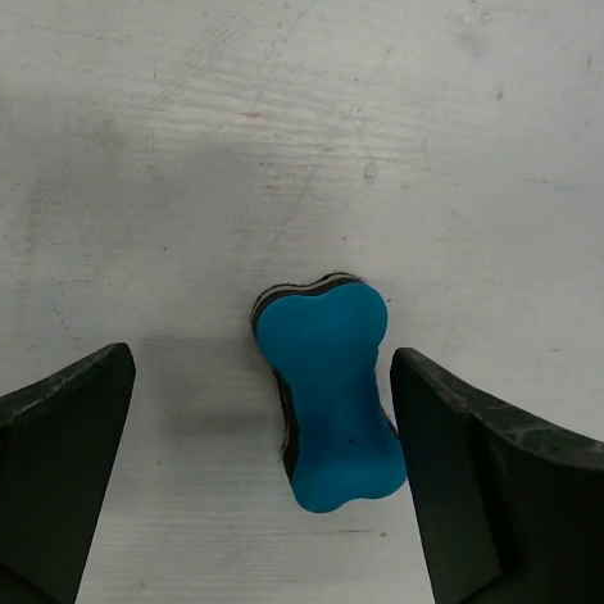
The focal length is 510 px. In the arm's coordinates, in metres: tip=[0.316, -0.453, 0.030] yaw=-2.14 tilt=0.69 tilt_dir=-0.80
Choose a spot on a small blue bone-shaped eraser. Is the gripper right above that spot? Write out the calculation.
Small blue bone-shaped eraser: pixel (319, 331)
Spot straight below the gripper: (259, 357)
Offset right in the image: about 0.017 m
Offset up in the image: about 0.009 m
Image right, in the arm's axes = (cos(yaw), sin(yaw)) = (cos(-2.14), sin(-2.14)) = (-0.539, -0.842)
Image up, in the arm's axes = (-sin(yaw), cos(yaw)) = (0.842, -0.539)
Move = offset right * image right + offset up * image up = 0.017 * (-0.539, -0.842) + 0.009 * (0.842, -0.539) = (-0.002, -0.019) m
Goal = tip + move = (0.316, -0.453) + (-0.002, -0.019) = (0.314, -0.472) m
Length of the move = sqrt((-0.002)^2 + (-0.019)^2) = 0.019 m
Lined up (within 0.02 m)? 0.019 < 0.02, so yes
